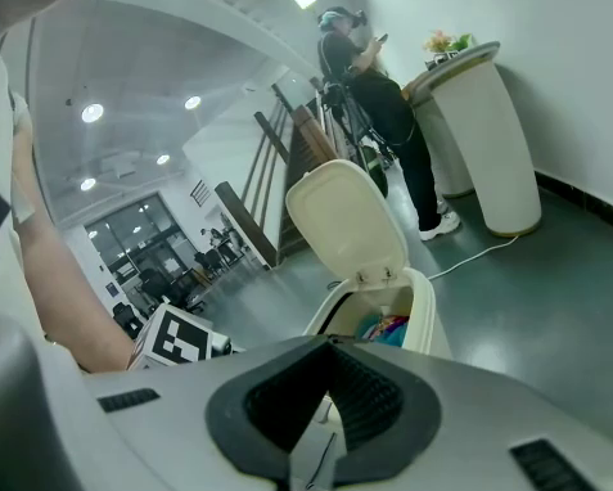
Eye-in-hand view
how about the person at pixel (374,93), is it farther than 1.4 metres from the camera nope
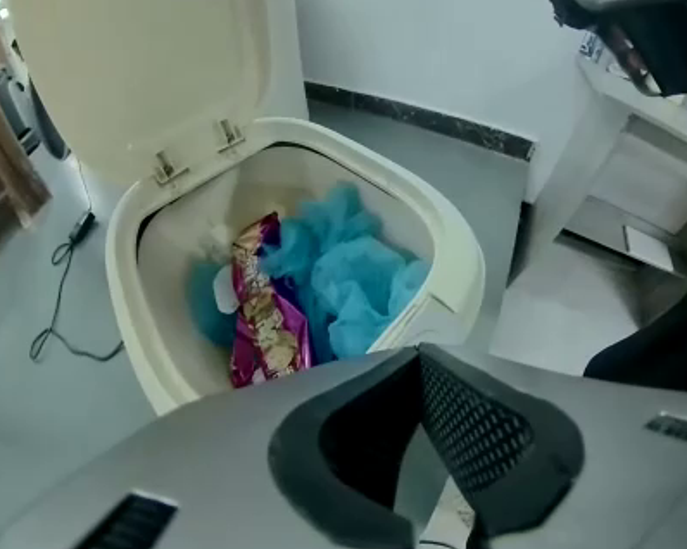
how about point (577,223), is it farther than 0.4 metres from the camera yep
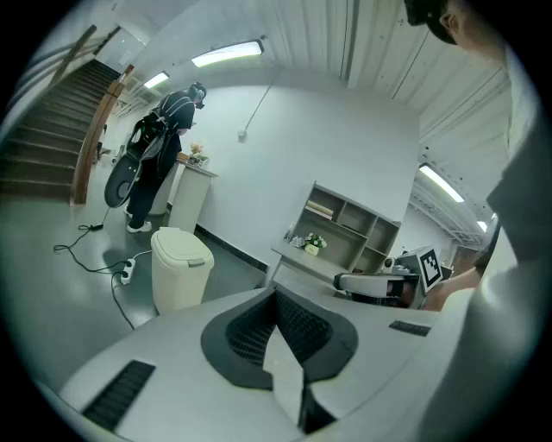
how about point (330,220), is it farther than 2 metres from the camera nope
